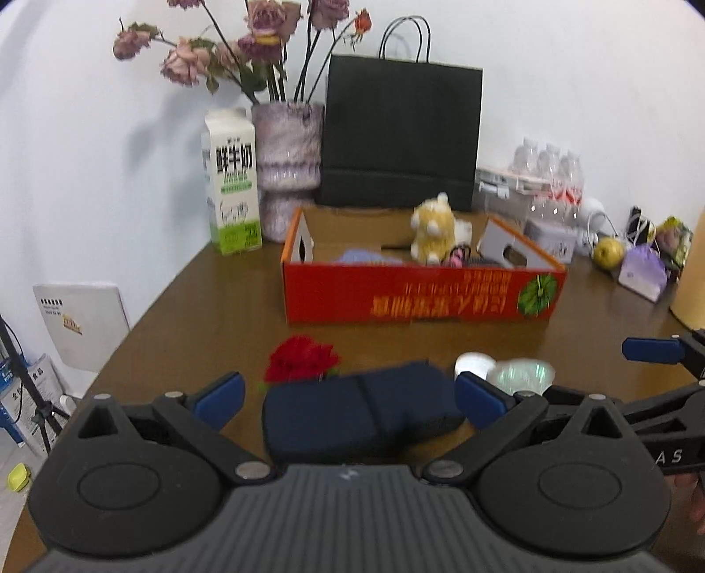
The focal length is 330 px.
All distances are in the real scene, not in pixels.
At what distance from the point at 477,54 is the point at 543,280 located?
0.485m

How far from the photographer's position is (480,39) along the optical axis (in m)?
0.470

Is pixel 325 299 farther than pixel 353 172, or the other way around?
pixel 353 172

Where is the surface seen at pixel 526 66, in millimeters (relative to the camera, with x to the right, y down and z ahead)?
(367, -473, 488)

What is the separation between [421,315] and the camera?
34.2 centimetres

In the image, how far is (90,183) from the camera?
58.0cm

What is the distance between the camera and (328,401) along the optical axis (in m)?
0.212

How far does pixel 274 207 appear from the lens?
53.1cm

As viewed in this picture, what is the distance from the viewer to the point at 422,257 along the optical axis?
0.461m

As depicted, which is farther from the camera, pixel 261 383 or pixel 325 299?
pixel 325 299

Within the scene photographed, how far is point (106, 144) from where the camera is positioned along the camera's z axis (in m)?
0.543

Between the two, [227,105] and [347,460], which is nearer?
[347,460]

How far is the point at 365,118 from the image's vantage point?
469 millimetres

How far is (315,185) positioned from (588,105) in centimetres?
65.3

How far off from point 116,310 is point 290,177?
2.111 ft

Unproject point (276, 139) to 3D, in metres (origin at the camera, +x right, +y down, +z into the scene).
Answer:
(-0.113, -0.239, 0.462)

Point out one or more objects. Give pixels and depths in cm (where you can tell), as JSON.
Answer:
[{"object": "purple cloth", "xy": [361, 257]}, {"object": "yellow plush toy", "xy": [430, 232], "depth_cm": 42.5}, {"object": "red cardboard box", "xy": [419, 298], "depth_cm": 33.0}, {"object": "white cap", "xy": [472, 363]}, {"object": "black paper bag", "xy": [399, 137], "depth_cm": 48.1}, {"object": "milk carton", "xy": [231, 181], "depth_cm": 45.7}]

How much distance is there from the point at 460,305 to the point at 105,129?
2.628ft
